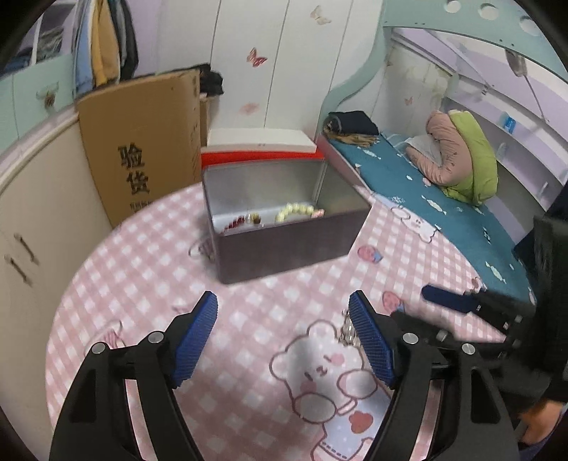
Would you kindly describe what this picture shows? A gripper reaches over a cloth-covered table with an open container holding small items, while a bed and some cabinets are visible in the room behind.
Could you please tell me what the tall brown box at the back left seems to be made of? It seems to be made of cardboard.
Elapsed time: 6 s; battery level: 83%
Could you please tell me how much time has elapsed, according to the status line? The elapsed time is 6 seconds.
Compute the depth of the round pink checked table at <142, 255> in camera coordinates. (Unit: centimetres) Roughly 19.6 cm.
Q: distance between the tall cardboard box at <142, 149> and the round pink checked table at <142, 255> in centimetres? Roughly 65.1 cm.
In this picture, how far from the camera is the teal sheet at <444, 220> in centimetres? Roughly 88.5 cm.
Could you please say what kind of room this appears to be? A bedroom
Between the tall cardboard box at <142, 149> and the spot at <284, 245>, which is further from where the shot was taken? The tall cardboard box.
